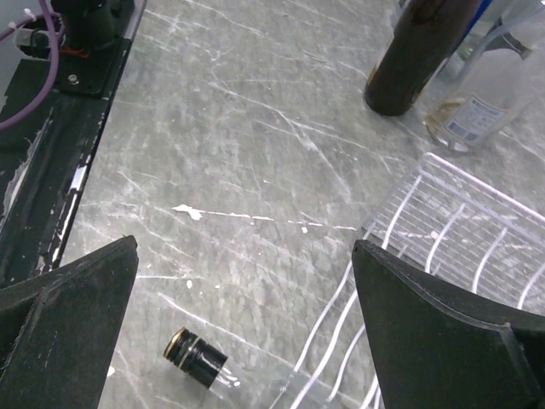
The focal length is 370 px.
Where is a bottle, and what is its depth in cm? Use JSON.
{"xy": [434, 20], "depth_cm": 39.7}
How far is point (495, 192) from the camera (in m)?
0.297
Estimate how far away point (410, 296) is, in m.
0.091
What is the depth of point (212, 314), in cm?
37.2
